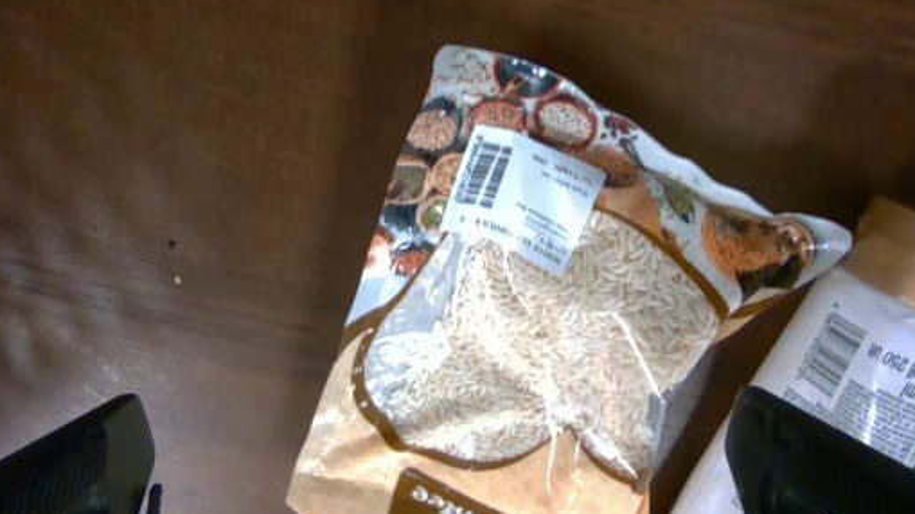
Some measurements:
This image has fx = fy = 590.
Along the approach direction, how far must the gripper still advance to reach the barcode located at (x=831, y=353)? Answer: Approximately 0.078 metres
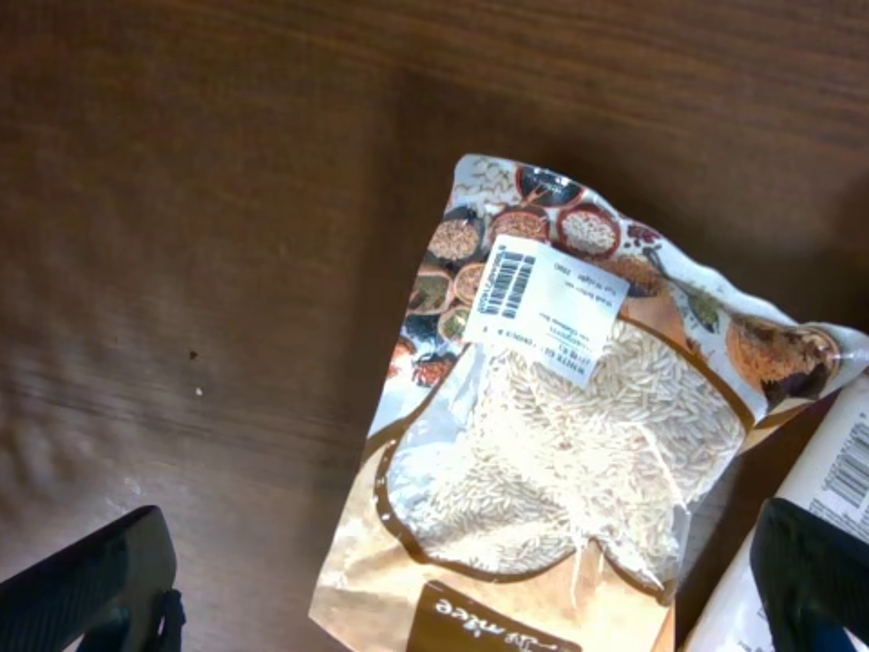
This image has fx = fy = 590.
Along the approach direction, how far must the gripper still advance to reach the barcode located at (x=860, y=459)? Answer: Approximately 0.077 metres
